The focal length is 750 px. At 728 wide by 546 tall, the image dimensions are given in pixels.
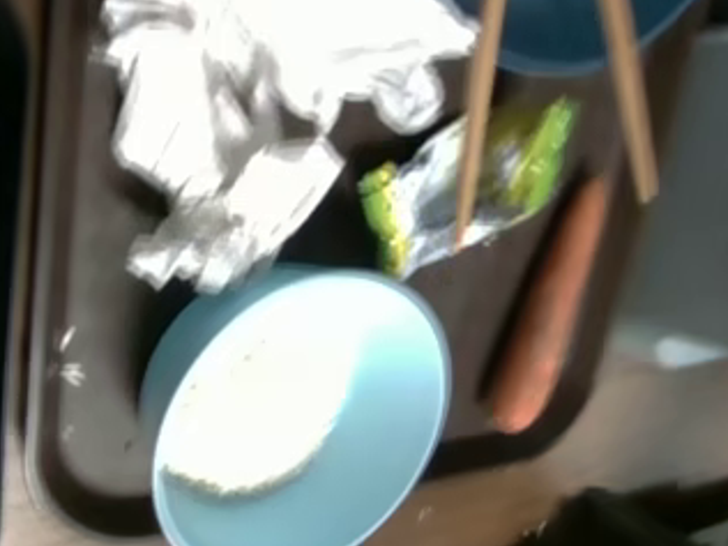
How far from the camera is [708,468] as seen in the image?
0.56 meters

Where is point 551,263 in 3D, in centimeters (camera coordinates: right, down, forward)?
(8.6, -0.5, 37.0)

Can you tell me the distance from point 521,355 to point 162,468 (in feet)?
0.63

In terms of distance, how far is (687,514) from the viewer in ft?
1.78

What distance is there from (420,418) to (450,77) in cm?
13.8

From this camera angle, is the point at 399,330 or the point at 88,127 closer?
the point at 88,127

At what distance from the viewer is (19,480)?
0.25m

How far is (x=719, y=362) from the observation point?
0.52 m

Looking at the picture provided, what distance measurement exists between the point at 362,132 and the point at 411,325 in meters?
0.08

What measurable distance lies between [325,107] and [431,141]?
57mm

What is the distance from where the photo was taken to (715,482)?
22.62 inches

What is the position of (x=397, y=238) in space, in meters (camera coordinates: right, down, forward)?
(0.012, -0.014, 0.301)

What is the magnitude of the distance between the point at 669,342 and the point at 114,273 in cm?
29.5

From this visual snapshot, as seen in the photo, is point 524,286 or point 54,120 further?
point 524,286

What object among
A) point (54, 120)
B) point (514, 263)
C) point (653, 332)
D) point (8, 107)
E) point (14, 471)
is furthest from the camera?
point (653, 332)

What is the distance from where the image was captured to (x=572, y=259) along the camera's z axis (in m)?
0.37

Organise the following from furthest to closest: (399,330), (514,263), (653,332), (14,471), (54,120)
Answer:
(653,332)
(514,263)
(399,330)
(14,471)
(54,120)

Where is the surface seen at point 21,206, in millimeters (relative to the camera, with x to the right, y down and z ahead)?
(-95, -19, 196)

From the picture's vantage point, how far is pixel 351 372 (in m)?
0.32

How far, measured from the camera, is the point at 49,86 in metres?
0.21

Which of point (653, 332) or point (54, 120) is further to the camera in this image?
point (653, 332)

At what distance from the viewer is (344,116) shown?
0.29 meters

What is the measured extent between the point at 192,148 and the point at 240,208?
0.98 inches
